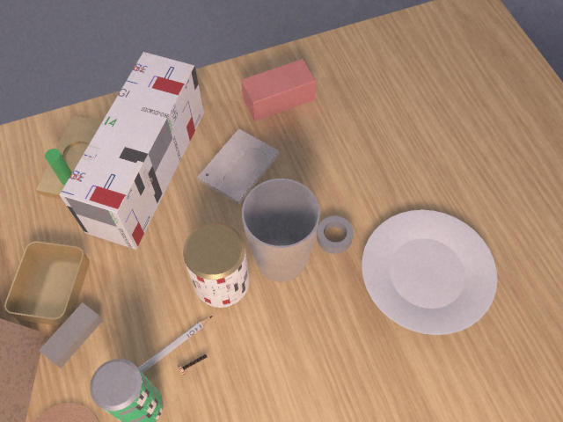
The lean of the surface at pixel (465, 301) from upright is 68 degrees.
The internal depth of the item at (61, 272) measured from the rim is 2.6 centimeters.
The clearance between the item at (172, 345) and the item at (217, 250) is 1.2 centimeters.
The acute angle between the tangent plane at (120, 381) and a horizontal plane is 0 degrees.
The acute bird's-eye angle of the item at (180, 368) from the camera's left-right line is 30 degrees.
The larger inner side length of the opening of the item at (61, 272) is 9.8 centimeters.
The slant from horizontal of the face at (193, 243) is 1 degree.
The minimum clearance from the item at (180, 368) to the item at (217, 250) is 6.2 centimeters.
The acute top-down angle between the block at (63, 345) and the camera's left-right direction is 54 degrees.
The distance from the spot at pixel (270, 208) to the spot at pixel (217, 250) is 10.2 centimeters.
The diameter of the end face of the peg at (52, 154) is 2.1 centimeters.
